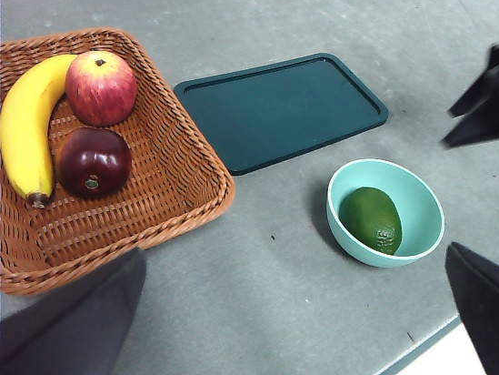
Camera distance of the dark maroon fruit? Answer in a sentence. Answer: The dark maroon fruit sits about 14.4 inches away.
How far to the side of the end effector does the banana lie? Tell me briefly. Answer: For the banana: 10.1 inches to the left.
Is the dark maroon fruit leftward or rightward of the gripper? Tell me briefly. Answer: Confirmed: left.
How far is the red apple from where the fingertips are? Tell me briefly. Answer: Estimated at 14.5 inches.
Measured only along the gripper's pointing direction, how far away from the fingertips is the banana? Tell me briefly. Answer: Roughly 10.6 inches ahead of the tips.
